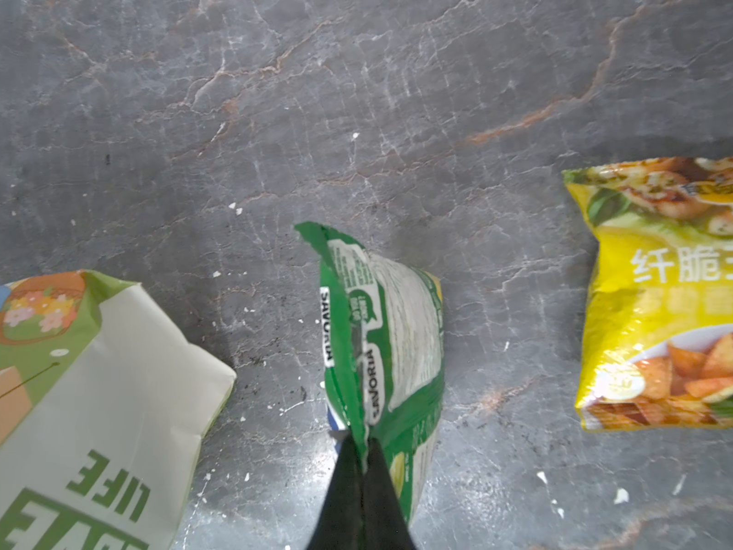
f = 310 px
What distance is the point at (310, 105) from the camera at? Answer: Maybe 23.2 centimeters.
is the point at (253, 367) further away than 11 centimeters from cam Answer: yes
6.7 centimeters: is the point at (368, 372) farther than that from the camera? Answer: yes
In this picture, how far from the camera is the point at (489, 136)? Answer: 20.9 centimeters, roughly.
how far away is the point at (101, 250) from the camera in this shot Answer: Close to 27.3 centimeters.
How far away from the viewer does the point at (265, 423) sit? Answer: Its depth is about 24.8 centimeters.
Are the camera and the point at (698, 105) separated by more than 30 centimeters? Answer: no
